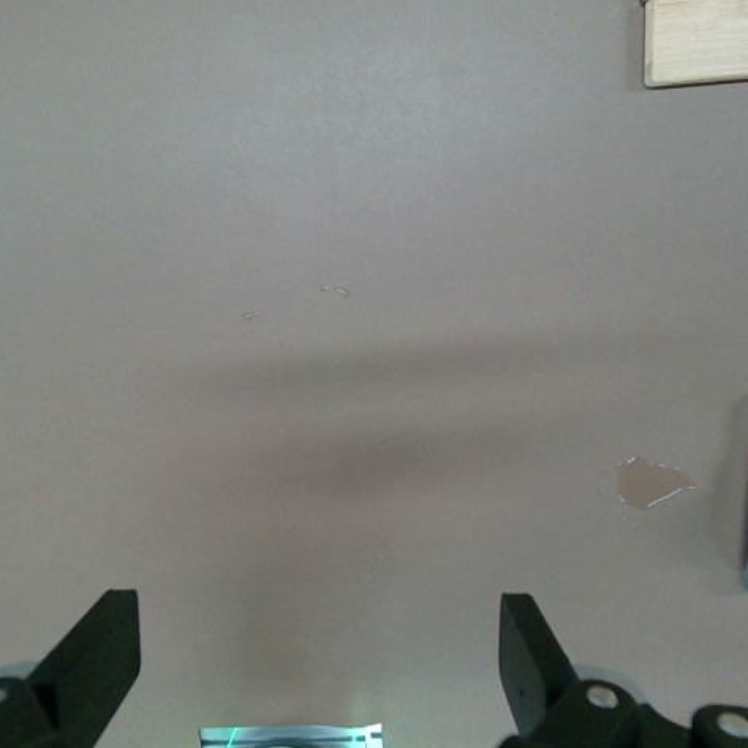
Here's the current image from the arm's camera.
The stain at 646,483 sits 56.4 centimetres from the camera.
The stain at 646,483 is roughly 5.5 centimetres across.
